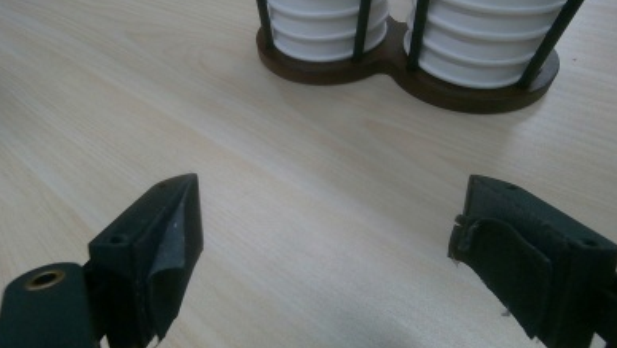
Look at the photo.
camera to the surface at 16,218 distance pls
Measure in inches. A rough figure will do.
It's 7 in away.
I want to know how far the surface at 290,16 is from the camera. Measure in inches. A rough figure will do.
The camera is 9 in from the surface at 290,16.
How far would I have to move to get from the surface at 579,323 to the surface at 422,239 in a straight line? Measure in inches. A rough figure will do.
Just about 4 in.
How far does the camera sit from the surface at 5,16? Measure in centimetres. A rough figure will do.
It's 35 cm away.
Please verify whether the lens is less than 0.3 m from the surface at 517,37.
yes
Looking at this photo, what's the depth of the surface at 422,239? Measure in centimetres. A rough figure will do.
The camera is 16 cm from the surface at 422,239.
